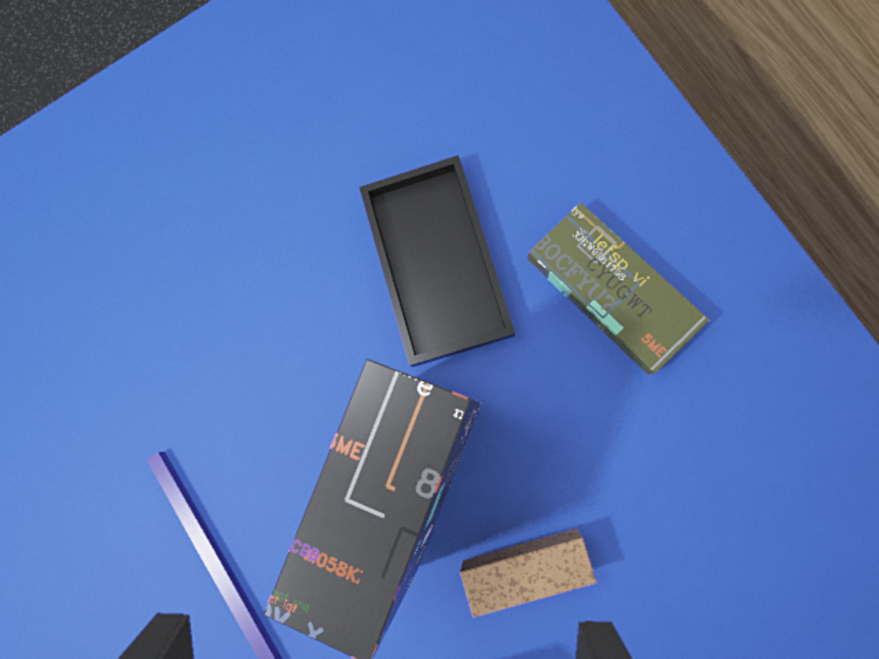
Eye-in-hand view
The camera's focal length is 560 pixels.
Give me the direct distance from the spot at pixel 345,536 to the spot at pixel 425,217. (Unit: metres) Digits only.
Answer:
0.242
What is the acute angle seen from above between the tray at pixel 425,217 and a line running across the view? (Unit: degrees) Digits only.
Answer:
74
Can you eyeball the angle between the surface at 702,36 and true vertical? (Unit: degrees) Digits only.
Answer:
0
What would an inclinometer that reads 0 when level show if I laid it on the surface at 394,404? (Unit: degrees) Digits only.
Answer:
0
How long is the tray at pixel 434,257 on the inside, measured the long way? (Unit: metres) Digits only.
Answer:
0.124
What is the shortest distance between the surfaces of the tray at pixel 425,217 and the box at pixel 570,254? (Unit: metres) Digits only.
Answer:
0.025
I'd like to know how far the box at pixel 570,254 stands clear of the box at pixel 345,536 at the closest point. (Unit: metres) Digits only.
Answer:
0.095
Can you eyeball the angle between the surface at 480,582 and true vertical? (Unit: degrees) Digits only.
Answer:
90
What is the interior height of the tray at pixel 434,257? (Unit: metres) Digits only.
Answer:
0.013
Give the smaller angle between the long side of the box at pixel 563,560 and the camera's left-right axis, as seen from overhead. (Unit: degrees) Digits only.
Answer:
17
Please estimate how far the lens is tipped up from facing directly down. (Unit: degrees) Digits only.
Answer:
10
